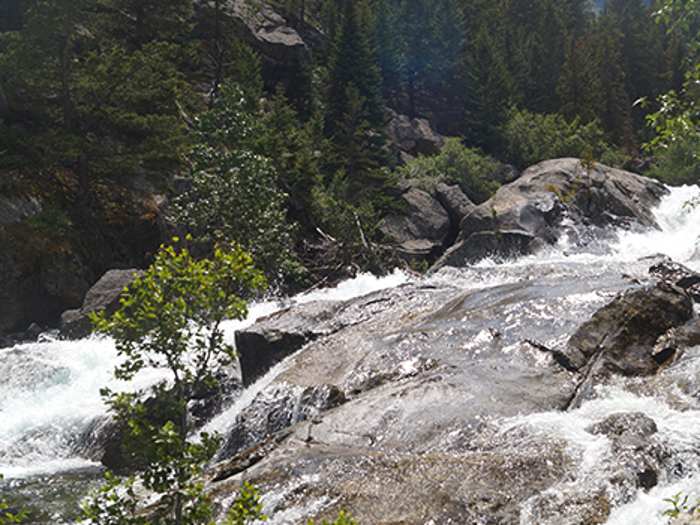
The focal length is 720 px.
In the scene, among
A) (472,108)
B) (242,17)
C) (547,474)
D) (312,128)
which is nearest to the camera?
(547,474)

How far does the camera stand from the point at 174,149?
30.7m

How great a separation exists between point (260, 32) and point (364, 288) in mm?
25262

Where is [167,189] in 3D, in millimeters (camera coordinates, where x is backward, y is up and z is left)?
(-32320, 3240, 7872)

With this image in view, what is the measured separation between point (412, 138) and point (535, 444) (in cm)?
4608

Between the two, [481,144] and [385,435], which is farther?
[481,144]

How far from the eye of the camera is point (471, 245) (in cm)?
2926

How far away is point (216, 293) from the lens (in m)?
5.03

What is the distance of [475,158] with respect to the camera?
4456 cm

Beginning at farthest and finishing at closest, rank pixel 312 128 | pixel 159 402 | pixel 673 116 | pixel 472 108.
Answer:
pixel 472 108, pixel 312 128, pixel 673 116, pixel 159 402

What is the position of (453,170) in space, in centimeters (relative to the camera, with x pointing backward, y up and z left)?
(-4387, 571, -642)

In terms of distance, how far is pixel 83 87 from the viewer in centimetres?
2957

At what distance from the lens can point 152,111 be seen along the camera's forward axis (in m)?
32.5

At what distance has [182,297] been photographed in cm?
514

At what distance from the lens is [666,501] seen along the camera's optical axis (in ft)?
29.6

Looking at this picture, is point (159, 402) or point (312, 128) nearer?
point (159, 402)

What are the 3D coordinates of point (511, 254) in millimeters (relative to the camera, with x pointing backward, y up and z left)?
(-28556, 351, -6521)

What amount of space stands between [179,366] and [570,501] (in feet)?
20.2

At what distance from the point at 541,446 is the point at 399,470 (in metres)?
2.06

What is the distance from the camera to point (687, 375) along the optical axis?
40.7 ft

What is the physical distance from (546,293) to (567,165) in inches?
728

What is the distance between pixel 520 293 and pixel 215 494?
1001cm

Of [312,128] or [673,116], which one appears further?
[312,128]
